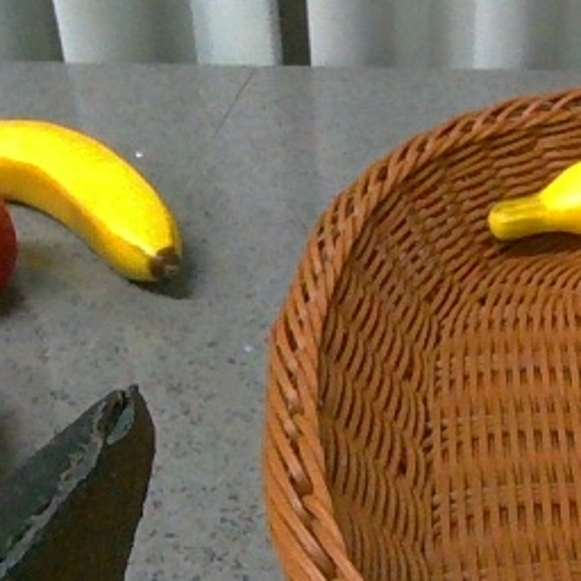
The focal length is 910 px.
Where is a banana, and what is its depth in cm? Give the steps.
Location: (48, 169)
Endpoints: (43, 211), (92, 137)
Apparent span = sqrt((92 - 43)^2 + (211 - 137)^2) = 89 px
True span ≈ 4.2 cm
Distance = focal length * true span / apparent span = 910 * 4.2 / 89 = 42.9 cm
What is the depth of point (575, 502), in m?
0.278
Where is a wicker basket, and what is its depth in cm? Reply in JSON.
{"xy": [579, 500], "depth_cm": 27.9}
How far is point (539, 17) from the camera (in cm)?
62.6
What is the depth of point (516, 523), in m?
0.271
